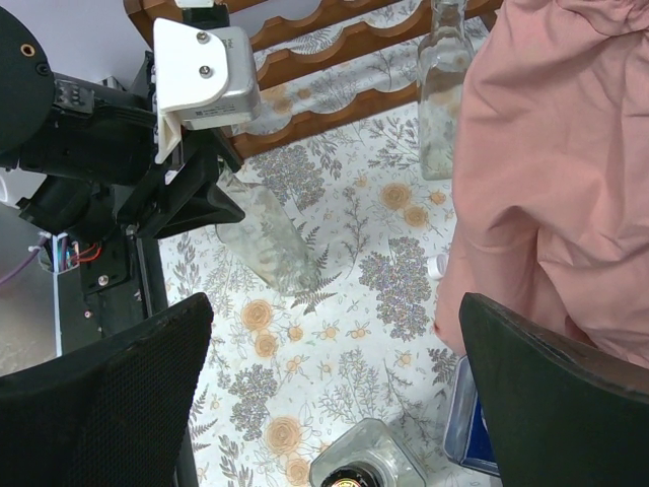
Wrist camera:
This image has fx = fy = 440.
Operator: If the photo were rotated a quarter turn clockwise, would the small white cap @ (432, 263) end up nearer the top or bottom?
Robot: bottom
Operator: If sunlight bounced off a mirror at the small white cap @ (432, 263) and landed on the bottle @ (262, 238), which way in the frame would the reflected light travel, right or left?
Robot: left
